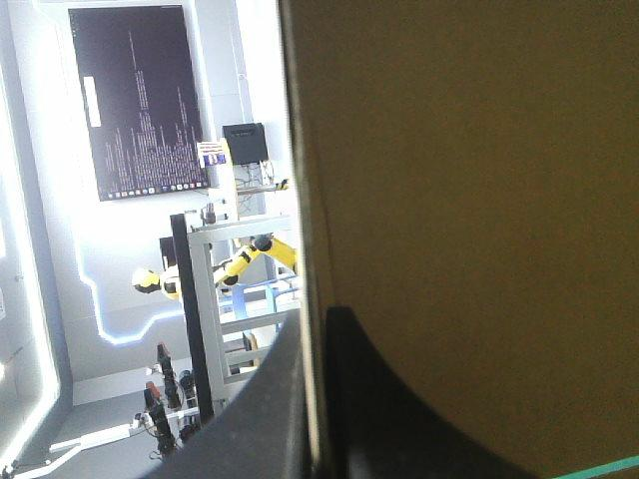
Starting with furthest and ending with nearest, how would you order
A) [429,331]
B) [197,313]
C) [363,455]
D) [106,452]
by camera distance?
[106,452]
[197,313]
[429,331]
[363,455]

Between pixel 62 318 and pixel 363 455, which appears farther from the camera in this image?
pixel 62 318

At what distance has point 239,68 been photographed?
4.606 metres

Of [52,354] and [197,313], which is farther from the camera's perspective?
[52,354]

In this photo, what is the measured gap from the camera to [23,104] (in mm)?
4275

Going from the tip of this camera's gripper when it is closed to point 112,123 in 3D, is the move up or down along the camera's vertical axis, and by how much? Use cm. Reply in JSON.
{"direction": "up", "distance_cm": 85.0}

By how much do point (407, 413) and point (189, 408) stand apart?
2144mm

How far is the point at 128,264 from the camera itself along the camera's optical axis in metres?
4.504

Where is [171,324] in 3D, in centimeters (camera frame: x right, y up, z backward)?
(-133.9, -102.3, -460.7)

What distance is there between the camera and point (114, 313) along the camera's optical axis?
4509 millimetres

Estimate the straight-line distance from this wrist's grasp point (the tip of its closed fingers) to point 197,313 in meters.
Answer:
1.658

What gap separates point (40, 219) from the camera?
4292 millimetres

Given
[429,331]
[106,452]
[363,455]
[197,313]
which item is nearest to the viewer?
[363,455]

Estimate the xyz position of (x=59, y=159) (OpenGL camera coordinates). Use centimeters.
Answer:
(-223.8, 48.9, -435.9)

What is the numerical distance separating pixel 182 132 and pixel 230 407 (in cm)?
469.5

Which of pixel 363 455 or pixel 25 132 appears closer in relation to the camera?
pixel 363 455

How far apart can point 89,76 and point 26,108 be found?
58.9 cm

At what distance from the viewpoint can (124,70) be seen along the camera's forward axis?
442.8 cm

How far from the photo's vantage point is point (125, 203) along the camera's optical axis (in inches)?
176.11

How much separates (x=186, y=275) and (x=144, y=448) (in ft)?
7.620

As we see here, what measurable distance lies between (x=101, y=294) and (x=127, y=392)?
0.929 m

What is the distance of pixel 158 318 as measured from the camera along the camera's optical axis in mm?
4581

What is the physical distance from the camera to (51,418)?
163.92 inches

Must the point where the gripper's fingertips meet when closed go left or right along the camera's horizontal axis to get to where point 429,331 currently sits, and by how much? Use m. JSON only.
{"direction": "right", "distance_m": 0.033}

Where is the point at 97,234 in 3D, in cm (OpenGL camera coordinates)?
(-194.9, -17.1, -444.4)

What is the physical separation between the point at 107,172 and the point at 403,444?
476.6 centimetres

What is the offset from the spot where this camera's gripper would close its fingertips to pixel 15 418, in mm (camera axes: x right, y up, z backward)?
(-2312, -1542, -3721)
